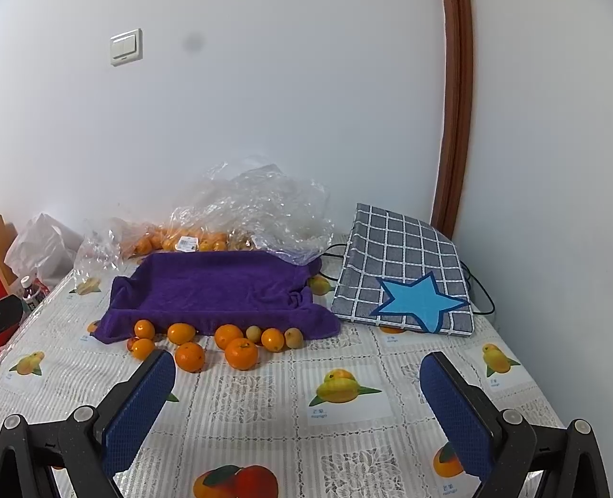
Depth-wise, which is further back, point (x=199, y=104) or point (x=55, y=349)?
point (x=199, y=104)
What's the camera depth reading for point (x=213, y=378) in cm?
33.5
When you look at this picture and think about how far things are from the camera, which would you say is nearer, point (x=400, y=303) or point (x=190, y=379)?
point (x=190, y=379)
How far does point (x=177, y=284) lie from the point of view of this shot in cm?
51.9
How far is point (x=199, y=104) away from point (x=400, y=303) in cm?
60.2
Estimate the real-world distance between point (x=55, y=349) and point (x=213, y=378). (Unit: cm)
29.7
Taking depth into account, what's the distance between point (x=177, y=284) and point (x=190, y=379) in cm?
23.4
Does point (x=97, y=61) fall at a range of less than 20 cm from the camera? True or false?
False
